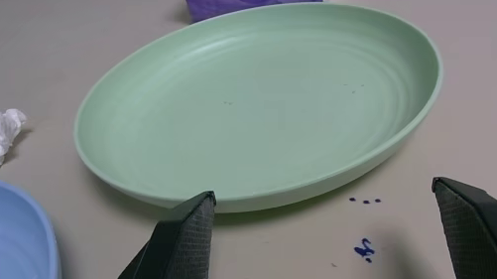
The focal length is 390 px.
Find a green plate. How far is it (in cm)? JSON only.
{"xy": [268, 105], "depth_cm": 23.2}
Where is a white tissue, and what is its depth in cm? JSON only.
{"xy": [1, 127], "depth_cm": 23.5}
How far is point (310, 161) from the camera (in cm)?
19.5
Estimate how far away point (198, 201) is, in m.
0.116
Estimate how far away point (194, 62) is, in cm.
27.1
